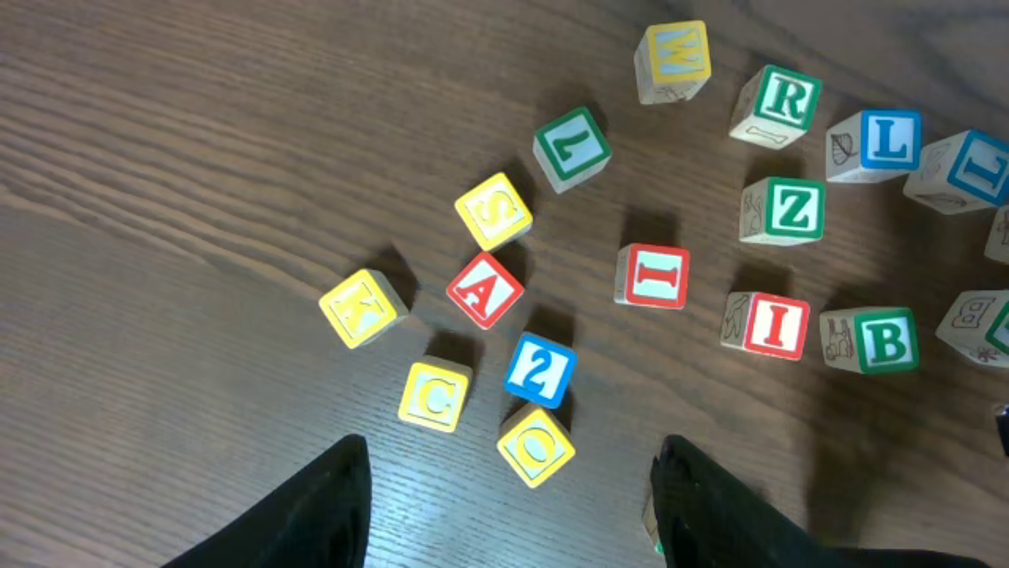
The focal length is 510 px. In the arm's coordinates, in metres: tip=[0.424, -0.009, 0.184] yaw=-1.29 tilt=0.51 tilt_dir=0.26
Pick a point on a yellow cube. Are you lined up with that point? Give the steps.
Yellow cube: at (492, 210)
Going straight down, the gripper lands at: (502, 363)
Error right in the image ~ -0.005 m
Error up in the image ~ 0.080 m
Image right, in the arm's axes = (cos(yaw), sin(yaw)) = (cos(-1.29), sin(-1.29)) = (0.277, -0.961)
Image up, in the arm's axes = (-sin(yaw), cos(yaw)) = (0.961, 0.277)
Move = error right * image right + error up * image up = -0.005 * (0.277, -0.961) + 0.080 * (0.961, 0.277) = (0.075, 0.027) m
Goal = tip + move = (0.424, -0.009) + (0.075, 0.027) = (0.499, 0.018) m
Length of the move = sqrt(0.075**2 + 0.027**2) = 0.080 m
Lined up (within 0.02 m)? 0.080 >= 0.02, so no
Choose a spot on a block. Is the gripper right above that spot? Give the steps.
Block: at (779, 95)
Going straight down, the gripper lands at: (502, 363)
Error right in the image ~ 0.139 m
Error up in the image ~ 0.139 m
Image right, in the arm's axes = (cos(yaw), sin(yaw)) = (cos(-1.29), sin(-1.29)) = (0.277, -0.961)
Image up, in the arm's axes = (-sin(yaw), cos(yaw)) = (0.961, 0.277)
Move = error right * image right + error up * image up = 0.139 * (0.277, -0.961) + 0.139 * (0.961, 0.277) = (0.172, -0.095) m
Goal = tip + move = (0.424, -0.009) + (0.172, -0.095) = (0.596, -0.104) m
Length of the move = sqrt(0.172**2 + (-0.095)**2) = 0.196 m
Lined up (within 0.02 m)? 0.196 >= 0.02, so no
